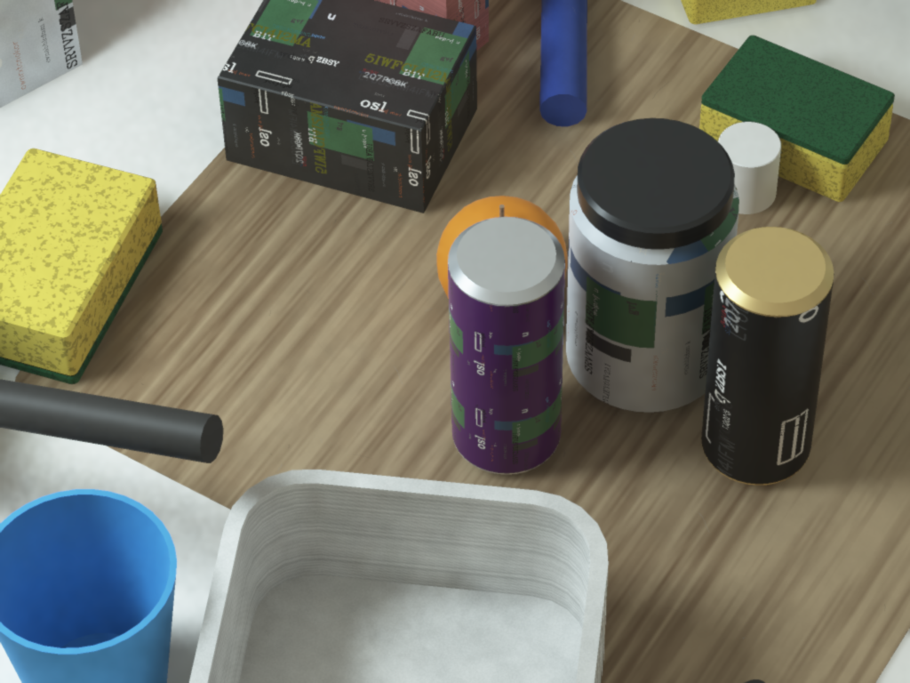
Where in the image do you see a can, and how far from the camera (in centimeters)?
(765, 354), 129.8 centimeters

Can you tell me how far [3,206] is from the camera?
1448 millimetres

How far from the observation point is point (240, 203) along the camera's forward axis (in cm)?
150.1

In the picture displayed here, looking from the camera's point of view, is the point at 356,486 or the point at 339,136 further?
the point at 339,136

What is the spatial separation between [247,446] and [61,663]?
208mm

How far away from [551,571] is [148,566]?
18.4 centimetres

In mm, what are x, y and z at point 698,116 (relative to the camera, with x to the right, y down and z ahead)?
(130, -120, 1536)

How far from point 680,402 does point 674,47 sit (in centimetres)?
25.5

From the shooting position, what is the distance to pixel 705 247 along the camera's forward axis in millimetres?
1321

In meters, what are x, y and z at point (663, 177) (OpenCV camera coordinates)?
(0.096, -0.076, 1.324)

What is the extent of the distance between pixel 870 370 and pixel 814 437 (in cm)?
5.2

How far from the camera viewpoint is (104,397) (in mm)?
1274

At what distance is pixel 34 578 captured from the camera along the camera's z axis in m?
1.286

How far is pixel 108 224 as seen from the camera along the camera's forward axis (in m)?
1.439

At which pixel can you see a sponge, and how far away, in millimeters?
[68, 259], 1425 millimeters

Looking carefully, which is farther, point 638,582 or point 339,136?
point 339,136

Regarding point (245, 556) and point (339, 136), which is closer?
point (245, 556)

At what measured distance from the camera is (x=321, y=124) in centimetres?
147.0

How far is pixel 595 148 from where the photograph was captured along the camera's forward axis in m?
1.336
